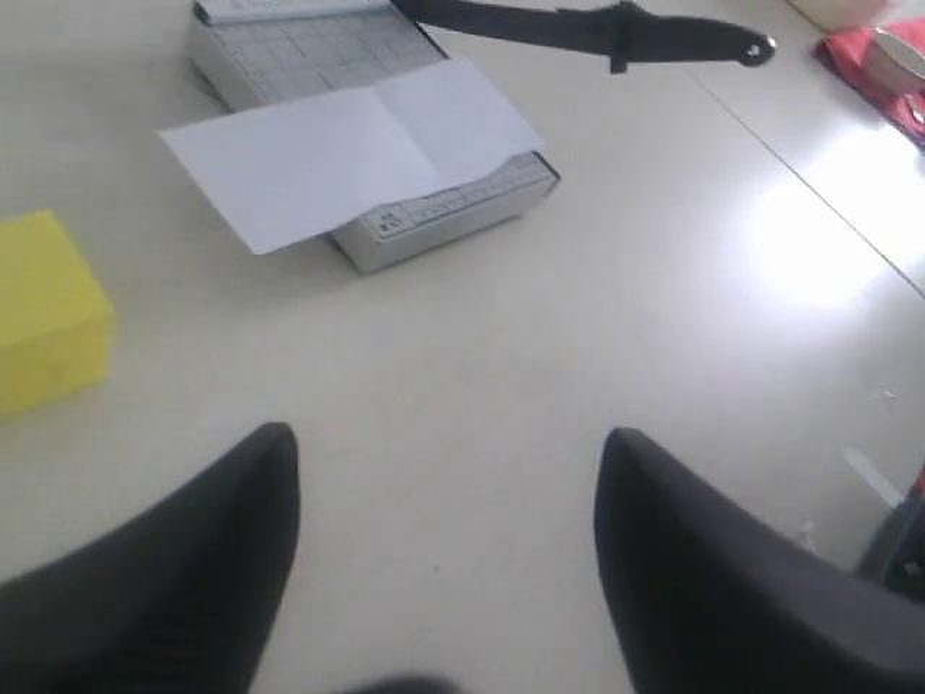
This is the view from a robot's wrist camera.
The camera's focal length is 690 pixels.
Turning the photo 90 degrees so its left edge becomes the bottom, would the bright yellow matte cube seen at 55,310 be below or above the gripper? below
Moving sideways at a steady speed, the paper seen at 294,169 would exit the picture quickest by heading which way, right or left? left
